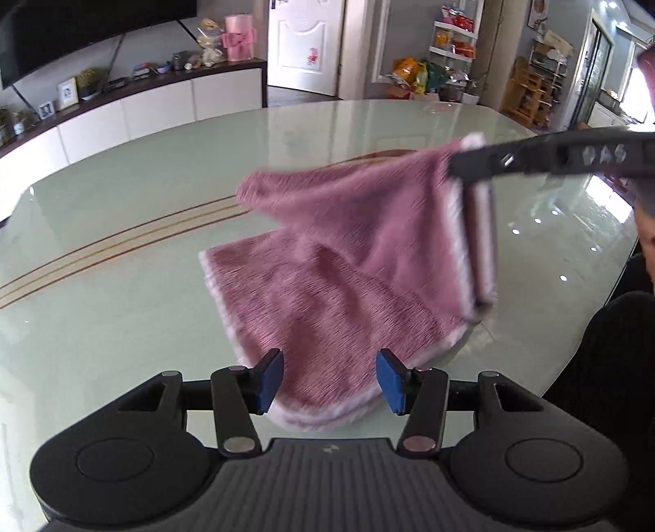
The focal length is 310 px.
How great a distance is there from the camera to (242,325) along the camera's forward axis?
0.218 m

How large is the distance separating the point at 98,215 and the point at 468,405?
1.480 feet

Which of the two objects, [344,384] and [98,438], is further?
[344,384]

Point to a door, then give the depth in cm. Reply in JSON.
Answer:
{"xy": [307, 41], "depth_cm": 195.6}

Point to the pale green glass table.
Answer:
[122,196]

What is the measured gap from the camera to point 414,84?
1920 mm

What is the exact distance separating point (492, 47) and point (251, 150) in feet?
11.789

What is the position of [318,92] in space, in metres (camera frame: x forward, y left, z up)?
(2.283, 0.115, 1.641)

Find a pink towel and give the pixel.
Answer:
[327,286]

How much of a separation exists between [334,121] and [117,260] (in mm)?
469

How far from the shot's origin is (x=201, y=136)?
482 mm

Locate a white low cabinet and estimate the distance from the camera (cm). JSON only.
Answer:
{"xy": [163, 107], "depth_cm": 122.8}

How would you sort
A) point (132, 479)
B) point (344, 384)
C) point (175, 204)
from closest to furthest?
point (132, 479) → point (344, 384) → point (175, 204)

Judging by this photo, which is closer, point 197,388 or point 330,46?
point 197,388

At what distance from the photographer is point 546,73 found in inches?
87.95

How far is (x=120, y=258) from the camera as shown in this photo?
0.276 metres

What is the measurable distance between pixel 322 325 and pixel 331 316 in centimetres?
1.0

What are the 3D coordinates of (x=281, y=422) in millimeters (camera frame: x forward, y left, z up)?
(183, 32, -89)

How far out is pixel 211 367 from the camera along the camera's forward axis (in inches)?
8.36

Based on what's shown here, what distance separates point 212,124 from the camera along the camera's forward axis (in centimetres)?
52.5

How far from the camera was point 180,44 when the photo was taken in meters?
1.220
